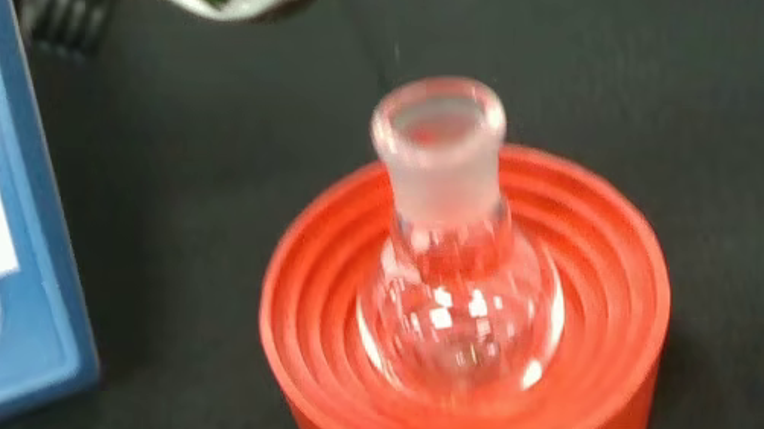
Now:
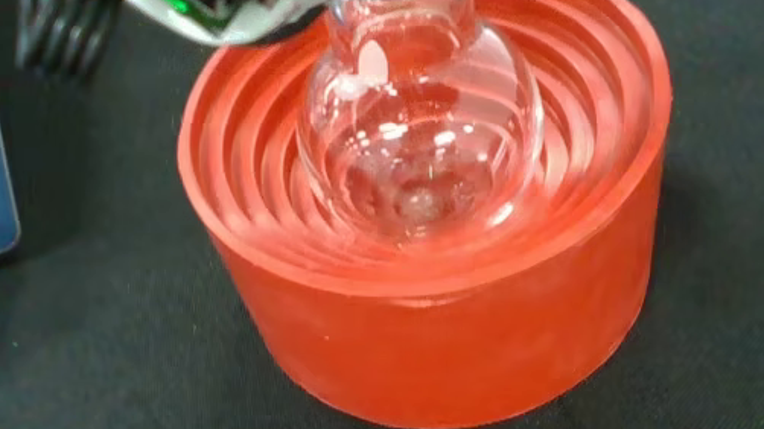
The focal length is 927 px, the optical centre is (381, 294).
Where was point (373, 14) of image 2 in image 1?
[430, 233]
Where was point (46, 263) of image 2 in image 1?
[120, 393]
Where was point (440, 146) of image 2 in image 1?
[481, 330]
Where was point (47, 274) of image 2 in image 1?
[122, 403]
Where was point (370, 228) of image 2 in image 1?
[418, 387]
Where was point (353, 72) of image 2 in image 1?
[410, 270]
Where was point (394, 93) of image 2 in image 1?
[444, 288]
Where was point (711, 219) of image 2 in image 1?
[698, 368]
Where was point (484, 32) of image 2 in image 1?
[516, 236]
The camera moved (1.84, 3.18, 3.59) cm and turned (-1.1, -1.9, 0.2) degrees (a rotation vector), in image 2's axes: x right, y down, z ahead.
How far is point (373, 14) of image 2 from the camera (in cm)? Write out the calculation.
Same point in image 1: (430, 233)
Lens distortion: small
With the camera's turn undone = (430, 233) rotated by (1.1, 1.9, -0.2) degrees = (461, 215)
Disparity in y = 215 - 14 = 201 px
Pixels from centre = 215 - 294 = -79 px
Depth = (focal length * move down - pixels from centre * move ahead) / disparity = (927 * 3.18 - (-79) * 3.59) / 201 = (2947.86 - (-283.61)) / 201 = 3231.47 / 201 = 16.1 cm
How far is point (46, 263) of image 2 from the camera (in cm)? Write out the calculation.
Same point in image 1: (120, 393)
Lens distortion: small
With the camera's turn undone = (120, 393) rotated by (1.1, 1.9, -0.2) degrees = (154, 375)
Disparity in y = 375 - 263 = 112 px
Pixels from centre = 375 - 294 = 81 px
Depth = (focal length * move down - pixels from centre * move ahead) / disparity = (927 * 3.18 - 81 * 3.59) / 112 = (2947.86 - 290.79) / 112 = 2657.07 / 112 = 23.7 cm
